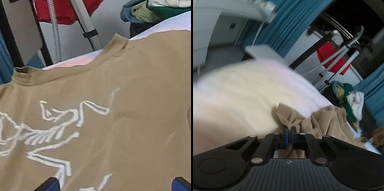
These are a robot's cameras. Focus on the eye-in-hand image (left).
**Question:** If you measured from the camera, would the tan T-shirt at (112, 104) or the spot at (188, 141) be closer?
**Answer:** the spot at (188, 141)

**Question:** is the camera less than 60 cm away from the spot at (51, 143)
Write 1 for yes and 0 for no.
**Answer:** 1

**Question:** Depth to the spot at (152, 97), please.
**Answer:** approx. 29 cm

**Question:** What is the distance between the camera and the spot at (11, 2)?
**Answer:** approx. 101 cm

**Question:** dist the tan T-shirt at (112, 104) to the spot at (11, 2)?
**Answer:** approx. 91 cm

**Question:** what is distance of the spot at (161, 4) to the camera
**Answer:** approx. 108 cm

